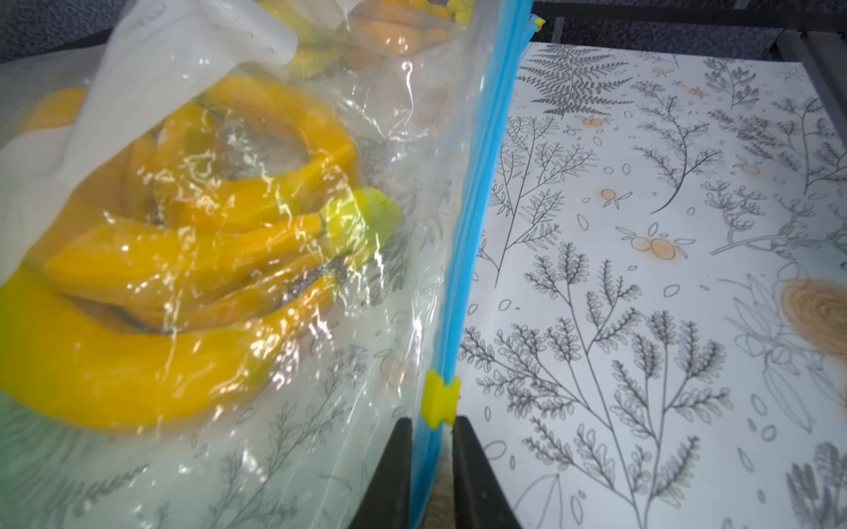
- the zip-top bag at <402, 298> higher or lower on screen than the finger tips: higher
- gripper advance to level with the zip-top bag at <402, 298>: 6.0 centimetres
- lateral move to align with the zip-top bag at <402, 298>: left: 1.2 centimetres
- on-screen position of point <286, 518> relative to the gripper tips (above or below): below
